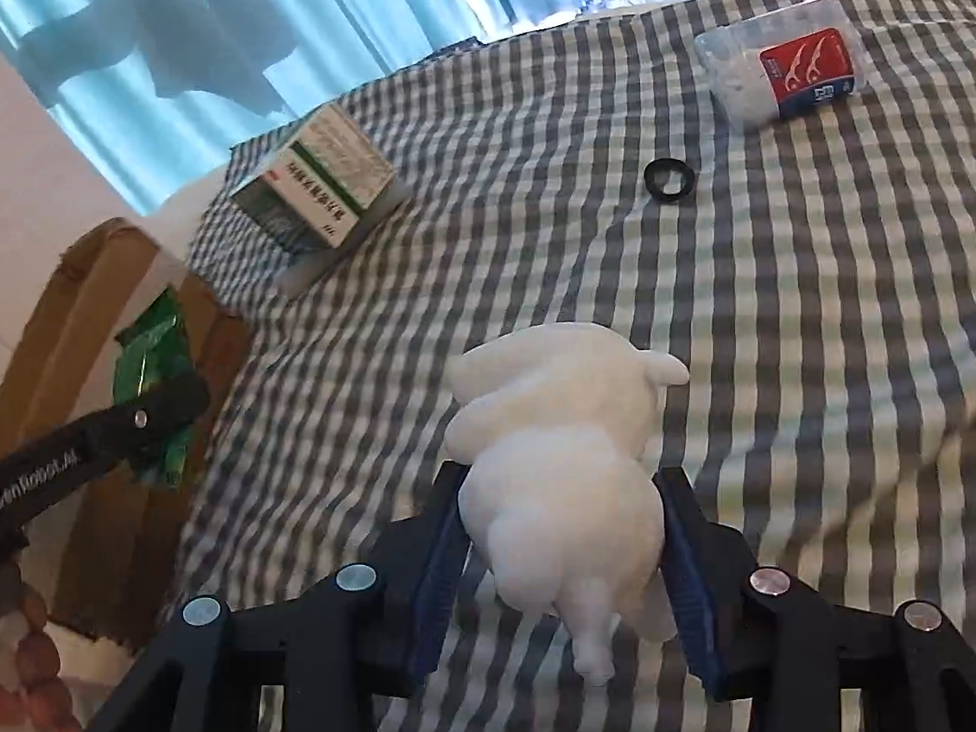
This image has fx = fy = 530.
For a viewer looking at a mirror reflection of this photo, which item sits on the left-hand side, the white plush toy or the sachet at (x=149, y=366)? the white plush toy
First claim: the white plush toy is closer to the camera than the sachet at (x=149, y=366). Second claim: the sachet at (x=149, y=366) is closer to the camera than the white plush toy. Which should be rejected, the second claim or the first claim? the second claim
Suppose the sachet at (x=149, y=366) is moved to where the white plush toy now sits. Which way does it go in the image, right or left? right
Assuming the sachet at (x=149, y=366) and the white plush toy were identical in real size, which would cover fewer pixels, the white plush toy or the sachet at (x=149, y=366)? the sachet
